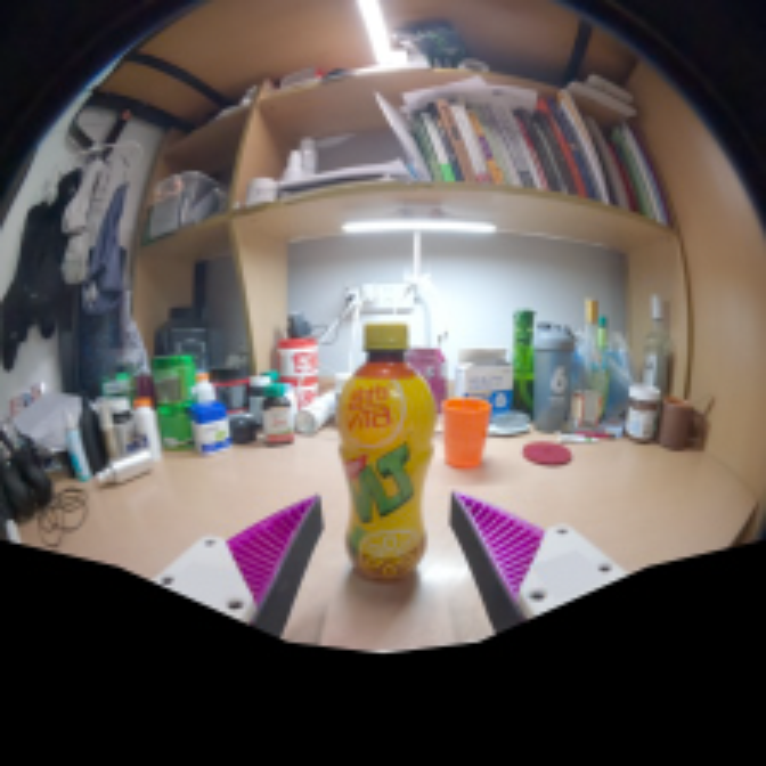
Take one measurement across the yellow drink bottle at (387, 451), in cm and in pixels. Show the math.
True size ≈ 6.1 cm
Edges: (340, 451), (432, 451)
Size in the image = 432 − 340 = 92 px
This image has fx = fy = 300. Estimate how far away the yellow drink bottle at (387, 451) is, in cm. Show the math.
Distance = focal length × true size / size in the image = 300 × 6.1 / 92 = 19.9 cm
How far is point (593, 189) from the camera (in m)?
0.400
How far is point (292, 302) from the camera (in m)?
0.898
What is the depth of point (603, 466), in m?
0.373
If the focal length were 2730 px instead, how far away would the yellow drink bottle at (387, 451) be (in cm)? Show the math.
Distance = focal length × true size / size in the image = 2730 × 6.1 / 92 = 181.0 cm
